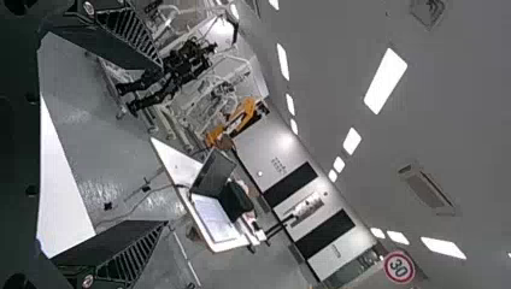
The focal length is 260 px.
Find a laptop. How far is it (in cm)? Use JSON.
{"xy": [218, 166], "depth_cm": 130.4}
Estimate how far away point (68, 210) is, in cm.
42.8
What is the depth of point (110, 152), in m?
2.308
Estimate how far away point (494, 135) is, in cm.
222.7
